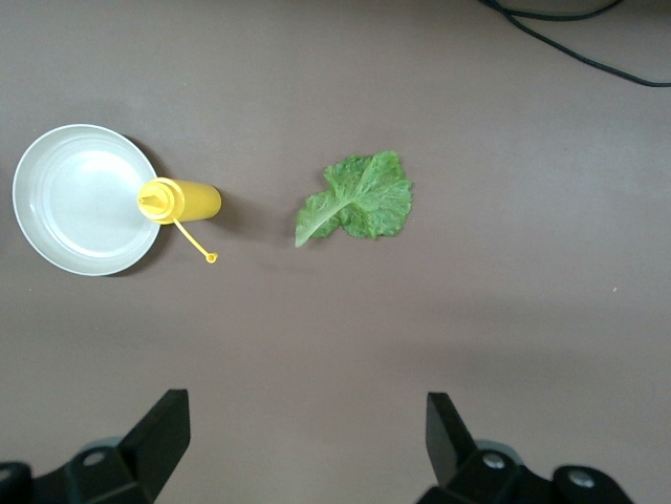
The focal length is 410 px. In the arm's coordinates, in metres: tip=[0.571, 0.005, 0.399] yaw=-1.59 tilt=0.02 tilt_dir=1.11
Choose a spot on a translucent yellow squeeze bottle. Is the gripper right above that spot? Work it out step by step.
Translucent yellow squeeze bottle: at (166, 200)
Spot straight below the gripper: (333, 266)
Gap right in the picture ≈ -0.162 m
Gap up in the picture ≈ 0.088 m
Picture right, in the arm's axes = (cos(yaw), sin(yaw)) = (cos(-1.59), sin(-1.59)) = (-0.019, -1.000)
Picture up, in the arm's axes = (-sin(yaw), cos(yaw)) = (1.000, -0.019)
Move = gap right · picture right + gap up · picture up = -0.162 · (-0.019, -1.000) + 0.088 · (1.000, -0.019) = (0.091, 0.160) m
New position = tip + move = (0.571, 0.005) + (0.091, 0.160) = (0.662, 0.165) m
Distance to move = √(0.091² + 0.160²) = 0.184 m
Lined up (within 0.02 m)? 0.184 ≥ 0.02, so no
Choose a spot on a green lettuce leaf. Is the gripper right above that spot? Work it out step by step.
Green lettuce leaf: at (367, 200)
Spot straight below the gripper: (333, 266)
Gap right in the picture ≈ 0.046 m
Gap up in the picture ≈ 0.090 m
Picture right, in the arm's axes = (cos(yaw), sin(yaw)) = (cos(-1.59), sin(-1.59)) = (-0.019, -1.000)
Picture up, in the arm's axes = (-sin(yaw), cos(yaw)) = (1.000, -0.019)
Move = gap right · picture right + gap up · picture up = 0.046 · (-0.019, -1.000) + 0.090 · (1.000, -0.019) = (0.089, -0.048) m
New position = tip + move = (0.571, 0.005) + (0.089, -0.048) = (0.660, -0.043) m
Distance to move = √(0.089² + (-0.048)²) = 0.101 m
Lined up (within 0.02 m)? 0.101 ≥ 0.02, so no
